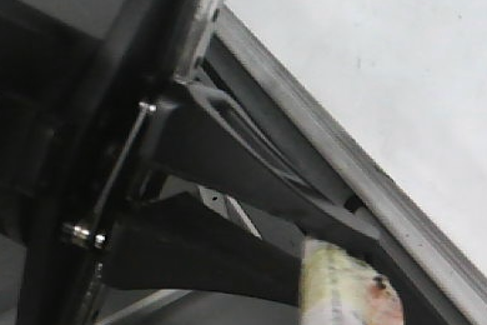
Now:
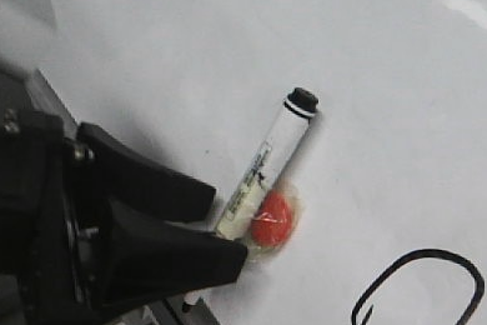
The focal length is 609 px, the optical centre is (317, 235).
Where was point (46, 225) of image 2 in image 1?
moved
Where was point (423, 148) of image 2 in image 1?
out of view
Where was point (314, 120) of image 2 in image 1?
out of view
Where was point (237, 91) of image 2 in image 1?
out of view
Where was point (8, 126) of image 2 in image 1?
moved
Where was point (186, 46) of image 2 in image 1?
out of view
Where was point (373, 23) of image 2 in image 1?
out of view
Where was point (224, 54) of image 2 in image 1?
out of view
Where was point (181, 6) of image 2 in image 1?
out of view
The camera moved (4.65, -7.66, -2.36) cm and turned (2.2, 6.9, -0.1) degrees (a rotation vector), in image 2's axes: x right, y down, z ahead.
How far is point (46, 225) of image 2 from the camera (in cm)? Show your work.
In image 1: it moved, so can't triangulate
Estimated depth ≈ 23.0 cm
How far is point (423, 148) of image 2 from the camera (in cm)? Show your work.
In image 1: out of view, so can't triangulate
Estimated depth ≈ 25.5 cm
